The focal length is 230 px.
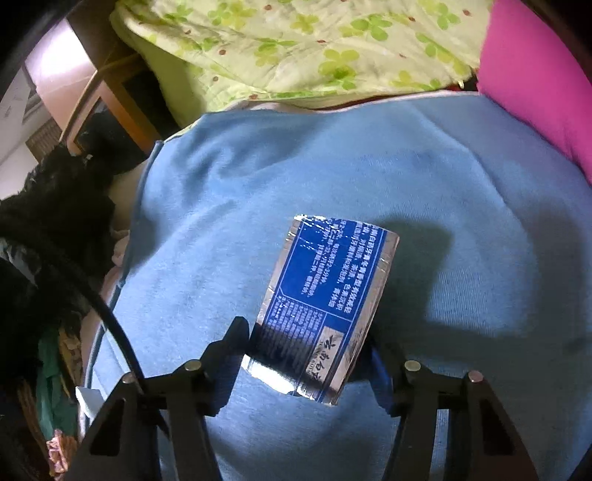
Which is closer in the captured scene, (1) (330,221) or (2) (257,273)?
(1) (330,221)

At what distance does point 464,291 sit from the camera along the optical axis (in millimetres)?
106

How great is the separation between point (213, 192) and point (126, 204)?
0.301 metres

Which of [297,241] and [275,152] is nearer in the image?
[297,241]

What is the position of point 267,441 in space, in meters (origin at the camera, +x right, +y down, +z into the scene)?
(-0.020, 0.110, 0.105)

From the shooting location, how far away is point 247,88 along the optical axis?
45.2 cm

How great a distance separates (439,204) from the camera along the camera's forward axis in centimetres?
14.4

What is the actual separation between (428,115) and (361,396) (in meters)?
0.326

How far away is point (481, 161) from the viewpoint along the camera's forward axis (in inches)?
5.73

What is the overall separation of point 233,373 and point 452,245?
0.147 metres

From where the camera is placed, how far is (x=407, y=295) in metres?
0.122

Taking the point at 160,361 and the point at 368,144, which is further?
the point at 368,144

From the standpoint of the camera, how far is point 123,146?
1.698 feet

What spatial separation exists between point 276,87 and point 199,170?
0.913 feet

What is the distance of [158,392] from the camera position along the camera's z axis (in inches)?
2.28

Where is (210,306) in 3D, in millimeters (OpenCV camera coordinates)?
(-75, 39, 180)

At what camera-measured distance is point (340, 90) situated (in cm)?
35.3
